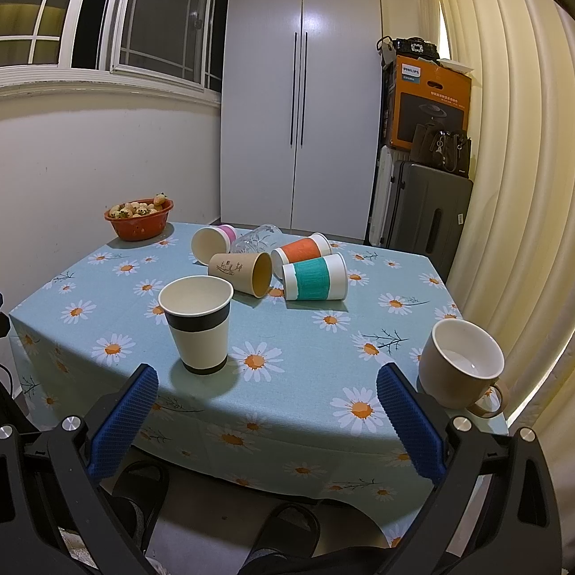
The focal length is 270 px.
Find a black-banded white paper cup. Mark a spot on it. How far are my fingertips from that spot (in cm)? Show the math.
Where the fingertips would meet: at (267, 367), depth ≈ 12.9 cm
Black-banded white paper cup: at (195, 302), depth ≈ 28.7 cm
Ahead = object depth − fingertip depth = 28.7 − 12.9 = 15.8 cm
Right of the fingertips ≈ -7.6 cm
Down from the fingertips ≈ -2.5 cm
Straight-line distance = √(ahead² + right² + down²) = √(15.8² + (-7.6)² + (-2.5)²) = 17.7 cm
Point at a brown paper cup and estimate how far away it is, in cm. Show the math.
Pixel: (247, 272)
Edge pixels: (209, 275), (271, 275)
Apparent size = 271 − 209 = 62 px
True size ≈ 9.9 cm
Distance = focal length × true size / apparent size = 270 × 9.9 / 62 = 43.1 cm
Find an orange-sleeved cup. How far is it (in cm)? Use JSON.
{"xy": [314, 246], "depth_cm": 46.7}
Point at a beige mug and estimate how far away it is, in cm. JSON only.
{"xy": [460, 358], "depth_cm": 26.4}
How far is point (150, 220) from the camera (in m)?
0.60
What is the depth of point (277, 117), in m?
1.47
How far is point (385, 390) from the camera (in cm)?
10.0
